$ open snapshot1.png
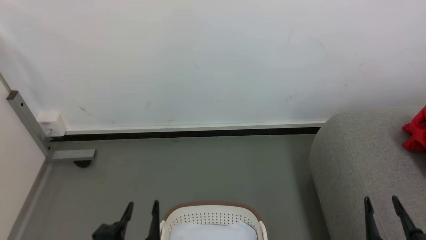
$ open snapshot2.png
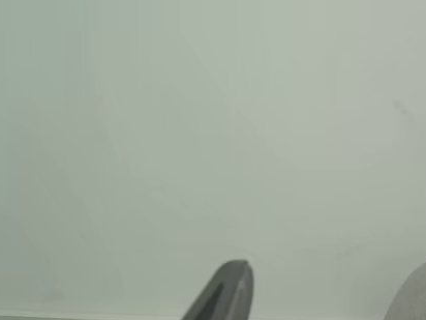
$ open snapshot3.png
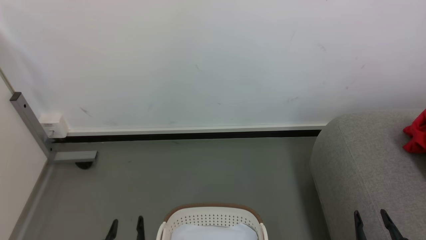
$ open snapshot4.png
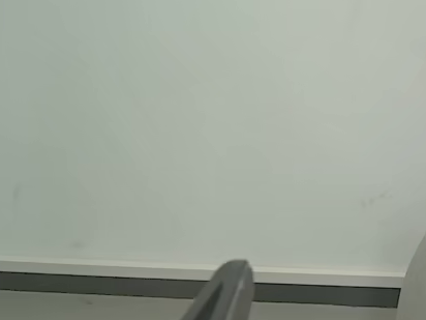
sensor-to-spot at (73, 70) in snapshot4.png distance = 32.1 in
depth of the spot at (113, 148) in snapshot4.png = 33.3 in
